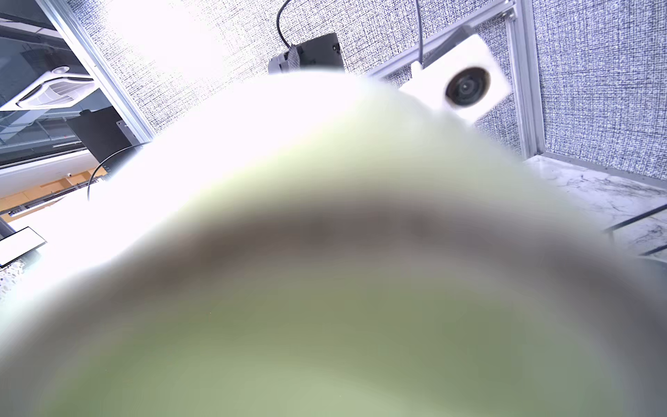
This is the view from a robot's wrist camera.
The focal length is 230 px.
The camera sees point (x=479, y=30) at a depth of 64.8 cm.
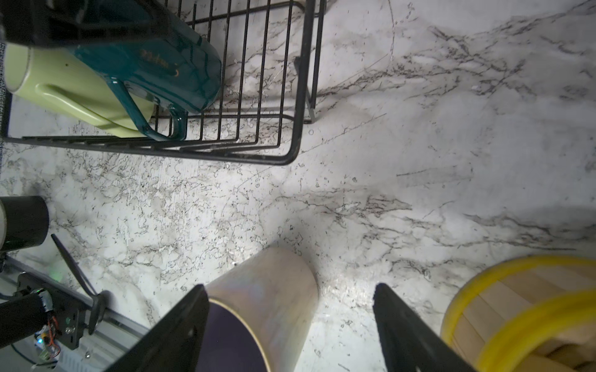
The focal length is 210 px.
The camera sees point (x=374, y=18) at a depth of 21.2 cm.
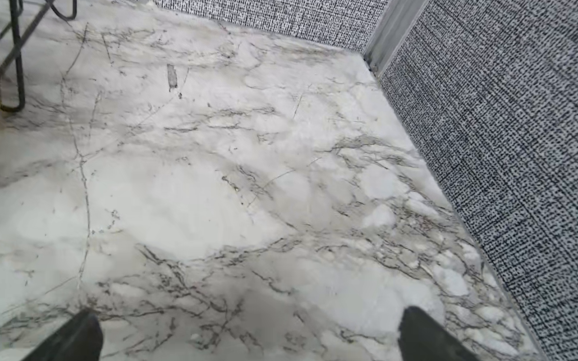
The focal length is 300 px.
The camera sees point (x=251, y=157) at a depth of 28.2 cm.
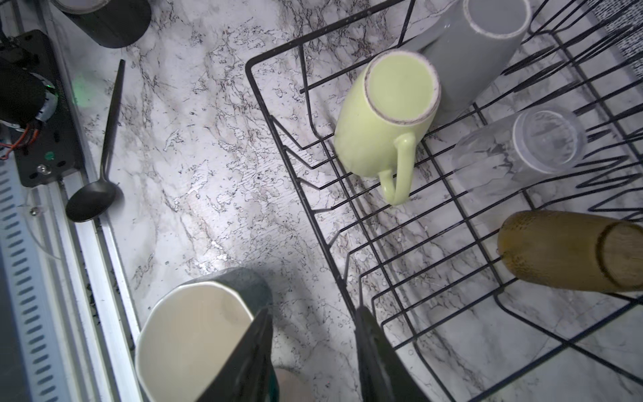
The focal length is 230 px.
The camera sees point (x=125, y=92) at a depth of 30.7 cm.
